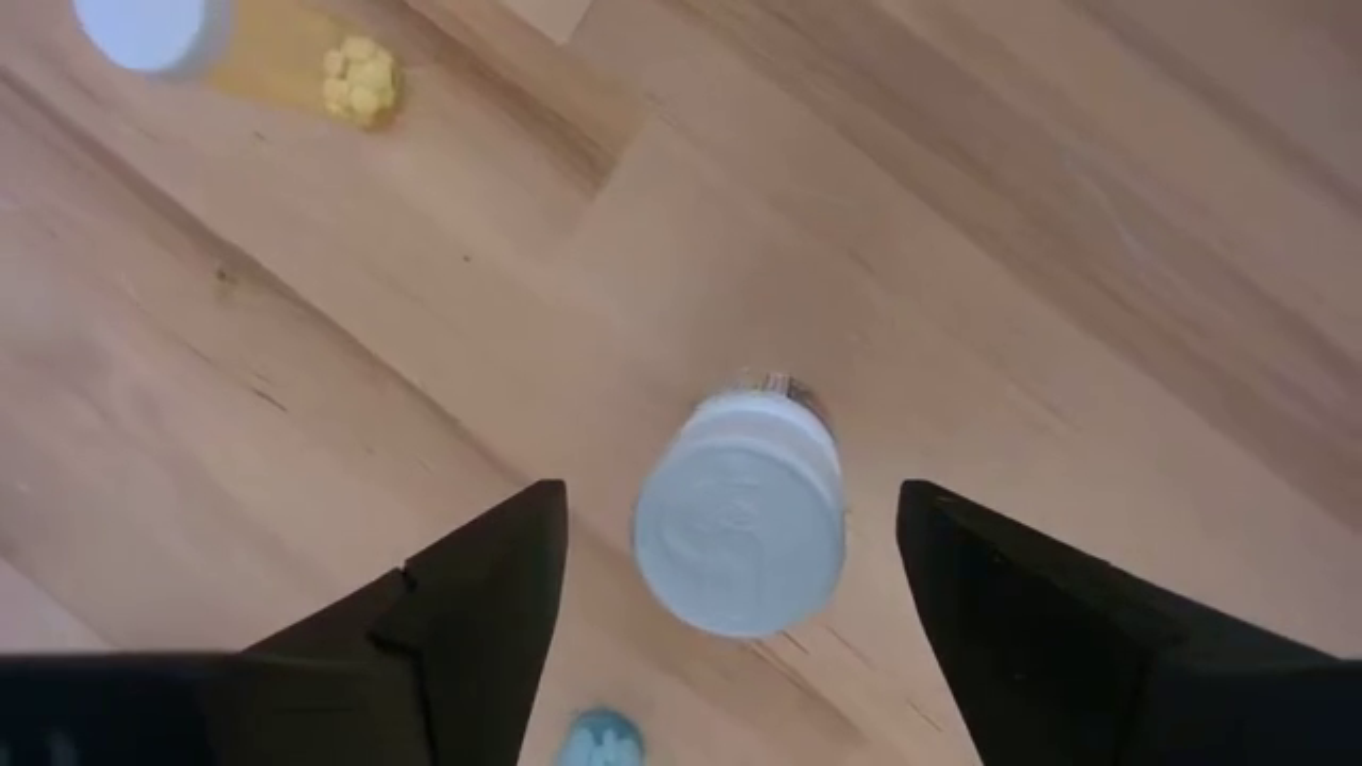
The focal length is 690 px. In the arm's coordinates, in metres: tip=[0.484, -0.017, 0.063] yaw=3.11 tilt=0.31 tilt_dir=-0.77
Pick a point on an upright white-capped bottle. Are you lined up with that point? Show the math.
Upright white-capped bottle: pixel (739, 511)
Going straight down, the gripper lands at: (739, 506)
Gap right in the picture ≈ 0.000 m
Gap up in the picture ≈ 0.001 m
Picture right, in the arm's axes = (cos(yaw), sin(yaw)) = (cos(3.11), sin(3.11)) = (-1.000, 0.032)
Picture up, in the arm's axes = (-sin(yaw), cos(yaw)) = (-0.032, -1.000)
Move = gap right × picture right + gap up × picture up = 0.000 × (-1.000, 0.032) + 0.001 × (-0.032, -1.000) = (0.000, -0.001) m
Goal = tip + move = (0.484, -0.017) + (0.000, -0.001) = (0.484, -0.018) m
Length of the move = √(0.000² + (-0.001)²) = 0.001 m
Lined up (within 0.02 m)? 0.001 < 0.02, so yes
